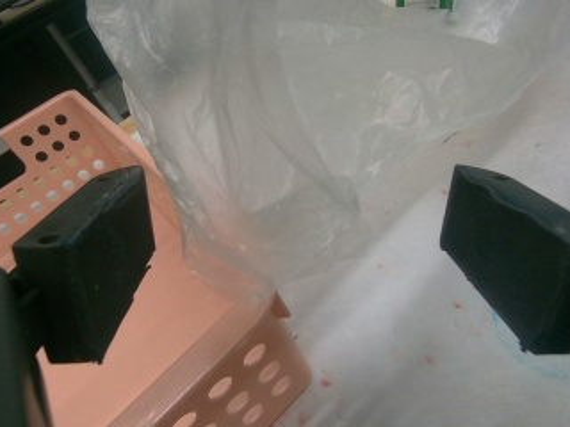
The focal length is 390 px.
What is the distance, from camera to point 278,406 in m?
0.160

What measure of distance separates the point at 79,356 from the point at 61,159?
28.6 cm

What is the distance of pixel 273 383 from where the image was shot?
0.148 meters

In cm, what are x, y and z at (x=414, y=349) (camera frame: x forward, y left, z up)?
(16.8, -5.6, -5.9)

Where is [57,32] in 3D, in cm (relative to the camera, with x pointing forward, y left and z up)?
(133.7, 79.9, 63.6)

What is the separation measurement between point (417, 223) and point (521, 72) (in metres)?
0.145

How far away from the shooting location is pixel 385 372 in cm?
16.6

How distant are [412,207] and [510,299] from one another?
0.470 ft

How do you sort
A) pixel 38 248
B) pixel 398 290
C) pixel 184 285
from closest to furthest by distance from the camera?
1. pixel 38 248
2. pixel 398 290
3. pixel 184 285

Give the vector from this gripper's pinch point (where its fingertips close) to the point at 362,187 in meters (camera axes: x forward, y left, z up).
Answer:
(0.139, -0.046, 0.012)

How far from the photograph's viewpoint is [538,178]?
209mm

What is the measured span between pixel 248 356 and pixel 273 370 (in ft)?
0.067

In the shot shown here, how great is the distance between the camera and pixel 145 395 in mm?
98

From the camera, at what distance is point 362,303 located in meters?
0.192

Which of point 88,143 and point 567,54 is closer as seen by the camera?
point 567,54

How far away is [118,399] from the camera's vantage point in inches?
7.71

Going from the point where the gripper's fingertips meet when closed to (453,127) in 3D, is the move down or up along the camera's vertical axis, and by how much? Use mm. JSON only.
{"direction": "up", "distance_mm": 53}

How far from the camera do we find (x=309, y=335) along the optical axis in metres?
0.189

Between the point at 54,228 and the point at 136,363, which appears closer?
the point at 54,228

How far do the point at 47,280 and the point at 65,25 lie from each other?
1.619m

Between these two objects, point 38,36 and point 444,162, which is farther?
point 38,36

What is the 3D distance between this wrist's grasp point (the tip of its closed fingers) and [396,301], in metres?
0.105

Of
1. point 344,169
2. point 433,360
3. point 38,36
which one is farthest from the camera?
point 38,36

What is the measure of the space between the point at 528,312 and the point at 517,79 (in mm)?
240

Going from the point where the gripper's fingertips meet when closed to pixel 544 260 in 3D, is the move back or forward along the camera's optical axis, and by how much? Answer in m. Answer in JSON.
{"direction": "back", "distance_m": 0.033}

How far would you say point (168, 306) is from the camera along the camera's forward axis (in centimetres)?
22.7

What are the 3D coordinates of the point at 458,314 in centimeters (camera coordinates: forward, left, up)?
(17.3, -7.7, -4.5)
